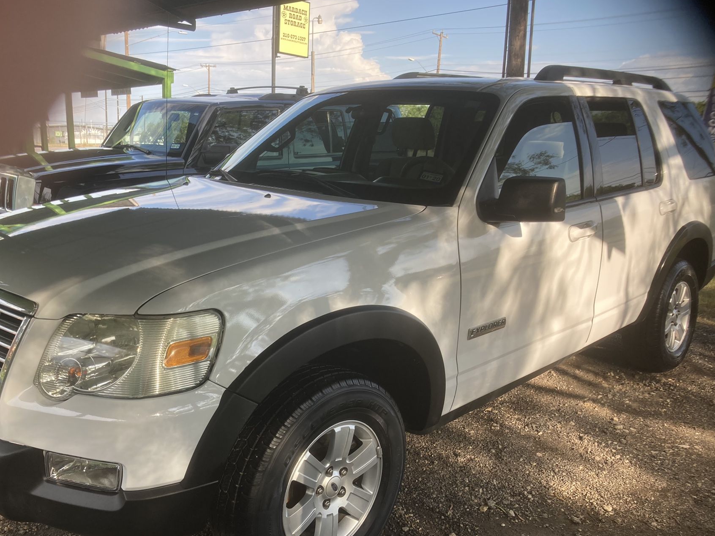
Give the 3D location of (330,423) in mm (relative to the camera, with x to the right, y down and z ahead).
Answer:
(-96, 548, 2194)

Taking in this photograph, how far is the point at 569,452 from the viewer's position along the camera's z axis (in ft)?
11.1

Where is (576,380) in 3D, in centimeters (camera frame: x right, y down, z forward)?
(155, 80, 445)

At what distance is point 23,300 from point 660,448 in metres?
3.26

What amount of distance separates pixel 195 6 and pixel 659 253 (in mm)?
5303

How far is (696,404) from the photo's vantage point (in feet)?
13.4

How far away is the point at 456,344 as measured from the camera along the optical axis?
2.67 meters

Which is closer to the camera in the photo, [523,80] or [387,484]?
[387,484]

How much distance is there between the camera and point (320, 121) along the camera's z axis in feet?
12.4

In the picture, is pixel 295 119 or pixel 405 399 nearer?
pixel 405 399

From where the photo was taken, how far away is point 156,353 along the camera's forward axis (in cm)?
186

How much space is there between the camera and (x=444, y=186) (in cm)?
277

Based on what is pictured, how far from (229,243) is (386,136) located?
143cm

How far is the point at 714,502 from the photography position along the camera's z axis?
2.98 metres

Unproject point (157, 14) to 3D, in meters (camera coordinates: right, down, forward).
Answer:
(-1.70, -2.15, 5.25)

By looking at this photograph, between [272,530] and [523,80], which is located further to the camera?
[523,80]

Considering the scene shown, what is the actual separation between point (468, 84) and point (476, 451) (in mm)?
1937

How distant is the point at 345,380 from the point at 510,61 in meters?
8.32

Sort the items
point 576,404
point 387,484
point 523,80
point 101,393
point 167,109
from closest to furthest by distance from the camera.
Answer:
point 101,393
point 387,484
point 523,80
point 576,404
point 167,109

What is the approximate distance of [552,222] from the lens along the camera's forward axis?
3.04m

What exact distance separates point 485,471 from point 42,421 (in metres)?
2.15

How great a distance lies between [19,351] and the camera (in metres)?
1.88

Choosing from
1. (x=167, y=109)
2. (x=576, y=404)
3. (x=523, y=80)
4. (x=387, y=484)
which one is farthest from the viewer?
(x=167, y=109)
